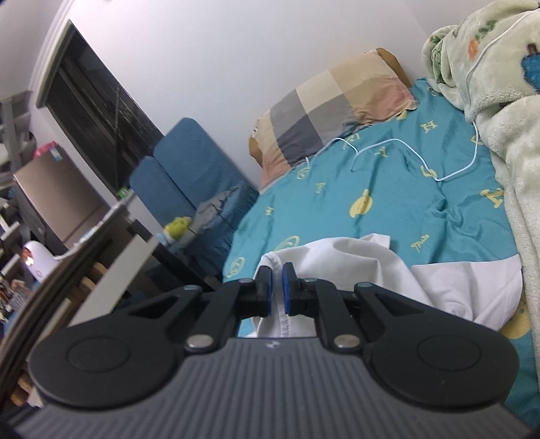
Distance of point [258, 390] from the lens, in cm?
around 4.2 cm
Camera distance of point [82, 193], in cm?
around 170.6 cm
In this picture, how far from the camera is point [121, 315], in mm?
around 61 mm
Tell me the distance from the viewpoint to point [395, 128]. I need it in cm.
around 66.6 cm
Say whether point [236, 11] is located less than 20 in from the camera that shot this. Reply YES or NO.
NO
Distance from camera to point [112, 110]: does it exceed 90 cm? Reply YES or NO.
YES
